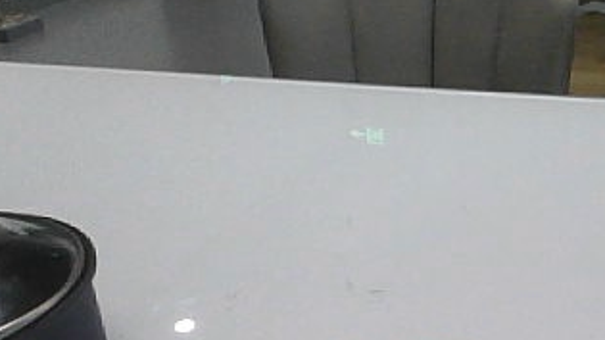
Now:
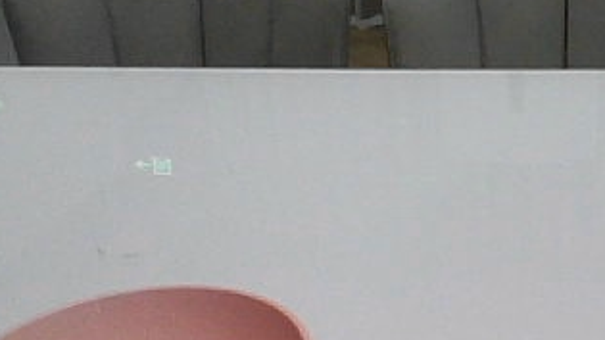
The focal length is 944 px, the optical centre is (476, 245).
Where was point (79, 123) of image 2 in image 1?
[328, 144]
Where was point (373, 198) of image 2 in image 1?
[599, 247]
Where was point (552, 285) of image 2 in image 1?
out of view
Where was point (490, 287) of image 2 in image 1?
out of view
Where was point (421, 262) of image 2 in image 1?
out of view
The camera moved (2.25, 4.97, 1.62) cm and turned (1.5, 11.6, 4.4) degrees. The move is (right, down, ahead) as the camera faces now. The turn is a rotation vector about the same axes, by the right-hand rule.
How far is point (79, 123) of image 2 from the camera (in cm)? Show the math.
Same point in image 1: (328, 144)
Lens distortion: small
With the camera's turn undone = (328, 144) rotated by (-1.5, -11.6, -4.4) degrees = (117, 184)
Shift in y = 184 - 123 = 61 px
Pixels from centre = 184 - 245 = -61 px
Depth = (focal length * move down - pixels from centre * move ahead) / shift = (944 * 4.97 - (-61) * 1.62) / 61 = (4691.68 - (-98.82)) / 61 = 4790.5 / 61 = 78.5 cm
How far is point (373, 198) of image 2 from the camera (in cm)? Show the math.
Same point in image 1: (599, 247)
Lens distortion: small
With the camera's turn undone = (599, 247) rotated by (-1.5, -11.6, -4.4) degrees = (408, 270)
Shift in y = 270 - 198 = 72 px
Pixels from centre = 270 - 245 = 25 px
Depth = (focal length * move down - pixels from centre * move ahead) / shift = (944 * 4.97 - 25 * 1.62) / 72 = (4691.68 - 40.5) / 72 = 4651.18 / 72 = 64.6 cm
